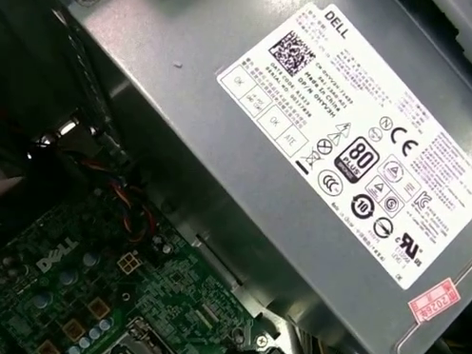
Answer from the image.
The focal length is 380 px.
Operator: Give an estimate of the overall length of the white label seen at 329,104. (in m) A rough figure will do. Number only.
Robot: 0.08
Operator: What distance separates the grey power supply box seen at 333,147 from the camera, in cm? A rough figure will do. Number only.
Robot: 10
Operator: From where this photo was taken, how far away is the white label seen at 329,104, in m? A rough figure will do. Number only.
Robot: 0.10
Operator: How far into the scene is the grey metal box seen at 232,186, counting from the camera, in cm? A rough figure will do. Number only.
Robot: 10
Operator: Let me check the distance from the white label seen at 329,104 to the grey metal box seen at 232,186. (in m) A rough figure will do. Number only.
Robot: 0.04
